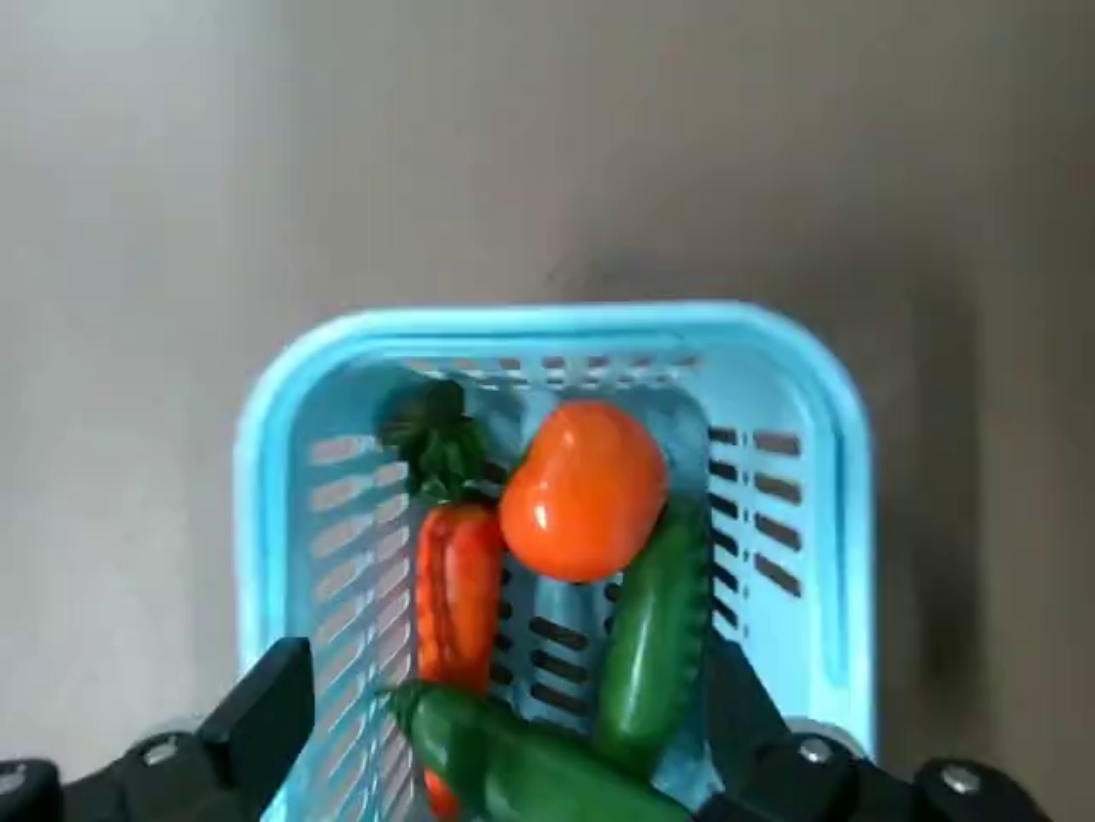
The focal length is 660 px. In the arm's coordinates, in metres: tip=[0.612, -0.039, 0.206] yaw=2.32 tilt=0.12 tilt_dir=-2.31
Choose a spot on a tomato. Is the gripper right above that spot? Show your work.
Tomato: pixel (584, 492)
Where the gripper would land: (533, 543)
Gap right in the picture ~ 0.022 m
Gap up in the picture ~ 0.022 m
Picture right, in the arm's axes = (cos(yaw), sin(yaw)) = (cos(2.32), sin(2.32)) = (-0.681, 0.732)
Picture up, in the arm's axes = (-sin(yaw), cos(yaw)) = (-0.732, -0.681)
Move = gap right * picture right + gap up * picture up = 0.022 * (-0.681, 0.732) + 0.022 * (-0.732, -0.681) = (-0.031, 0.001) m
New position = tip + move = (0.612, -0.039) + (-0.031, 0.001) = (0.581, -0.038) m
Length of the move = sqrt((-0.031)**2 + 0.001**2) = 0.031 m
Lined up (within 0.02 m)? 0.031 >= 0.02, so no
